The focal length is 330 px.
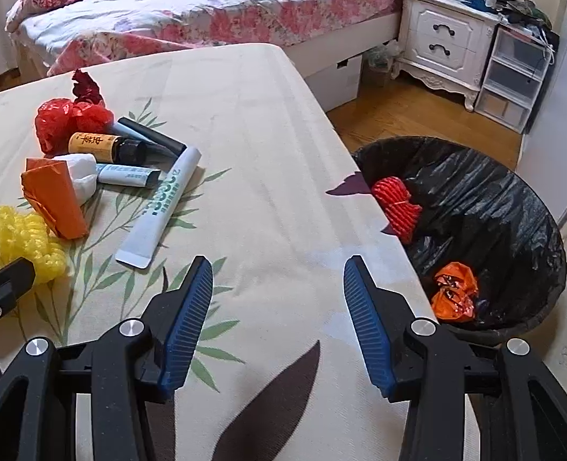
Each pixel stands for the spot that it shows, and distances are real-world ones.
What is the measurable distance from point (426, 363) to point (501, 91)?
74.25 inches

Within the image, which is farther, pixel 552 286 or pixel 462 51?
pixel 462 51

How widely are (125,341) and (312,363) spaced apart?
0.098 meters

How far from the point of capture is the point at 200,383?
14.0 cm

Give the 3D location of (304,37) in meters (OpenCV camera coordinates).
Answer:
(0.076, -0.668, 1.020)

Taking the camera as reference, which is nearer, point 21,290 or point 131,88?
point 21,290

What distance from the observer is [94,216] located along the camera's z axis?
201mm

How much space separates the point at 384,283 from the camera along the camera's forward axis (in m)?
0.175

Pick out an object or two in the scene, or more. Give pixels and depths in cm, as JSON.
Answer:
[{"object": "black-lined bin", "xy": [483, 212], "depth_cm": 35.0}, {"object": "nightstand", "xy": [449, 44], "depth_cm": 137.8}, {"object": "bed", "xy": [223, 2], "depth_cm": 73.0}]

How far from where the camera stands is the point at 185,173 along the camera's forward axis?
213 millimetres

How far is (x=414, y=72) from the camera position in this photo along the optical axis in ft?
5.276

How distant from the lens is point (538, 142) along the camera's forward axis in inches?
36.20

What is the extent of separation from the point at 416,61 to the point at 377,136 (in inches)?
25.80

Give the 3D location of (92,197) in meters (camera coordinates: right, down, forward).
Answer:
(-0.139, -0.020, 0.213)

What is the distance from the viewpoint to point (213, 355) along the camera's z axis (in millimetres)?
149

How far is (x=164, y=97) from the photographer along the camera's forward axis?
1.005 ft

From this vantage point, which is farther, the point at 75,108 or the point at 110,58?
the point at 110,58

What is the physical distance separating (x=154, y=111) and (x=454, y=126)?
1.552m
